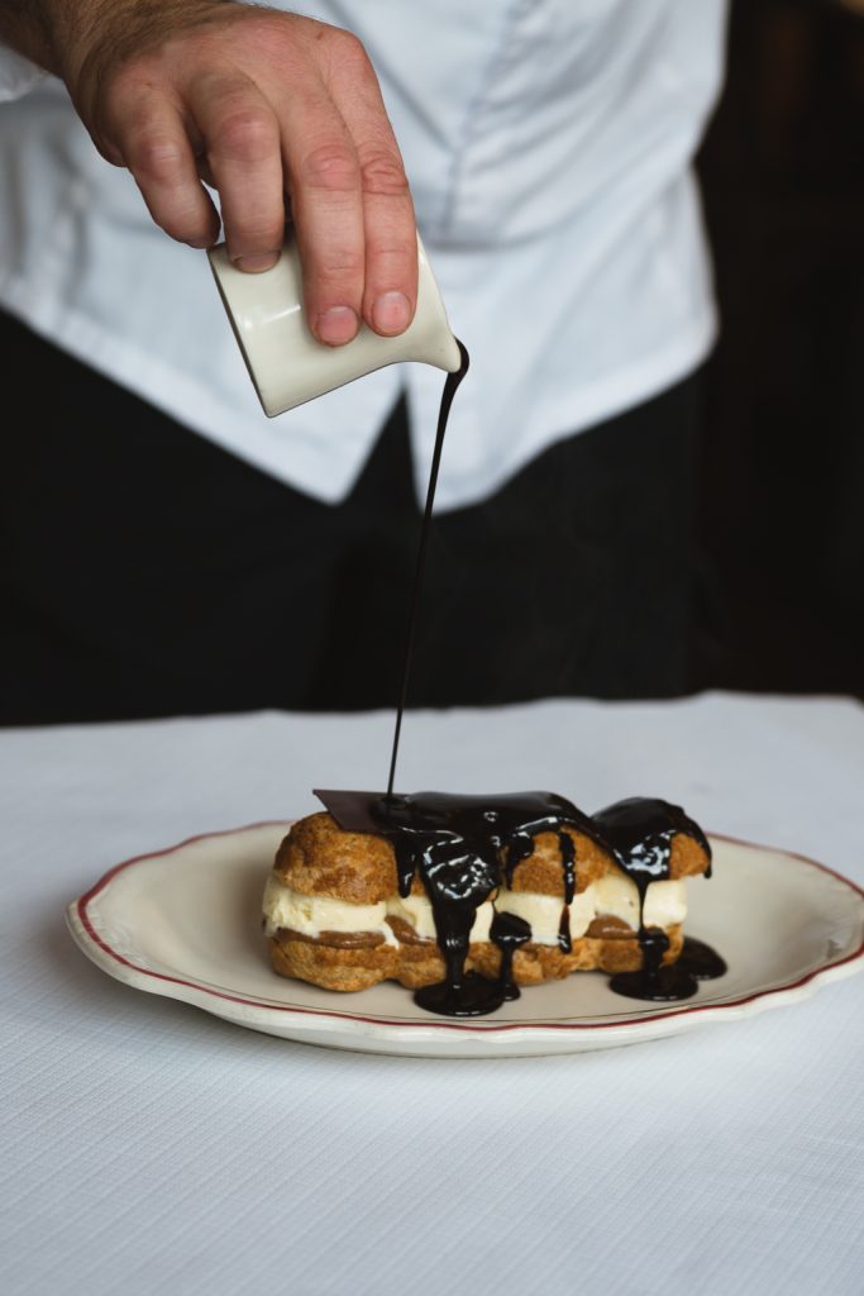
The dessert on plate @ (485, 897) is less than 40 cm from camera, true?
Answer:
nope
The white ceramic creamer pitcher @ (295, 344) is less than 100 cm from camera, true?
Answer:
yep
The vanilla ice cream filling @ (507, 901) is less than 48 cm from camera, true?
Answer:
nope
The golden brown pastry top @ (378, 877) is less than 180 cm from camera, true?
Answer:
yep
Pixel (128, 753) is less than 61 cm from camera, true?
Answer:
nope
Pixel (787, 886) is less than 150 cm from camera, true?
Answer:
yep
